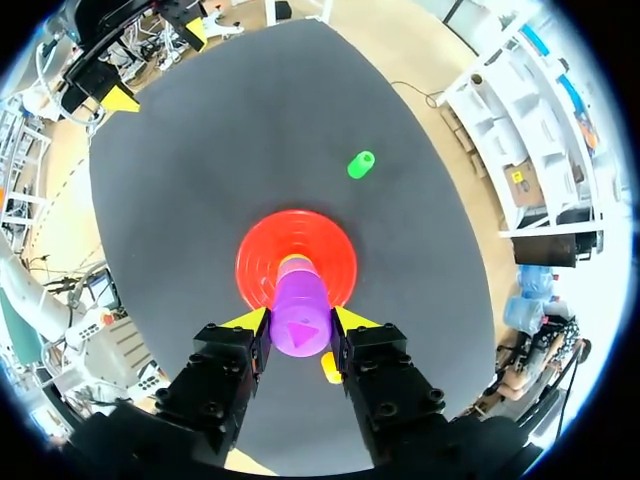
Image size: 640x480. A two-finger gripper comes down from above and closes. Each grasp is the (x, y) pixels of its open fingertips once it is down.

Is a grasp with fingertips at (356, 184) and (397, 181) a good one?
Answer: No

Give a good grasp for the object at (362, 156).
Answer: [[347, 156], [371, 177]]

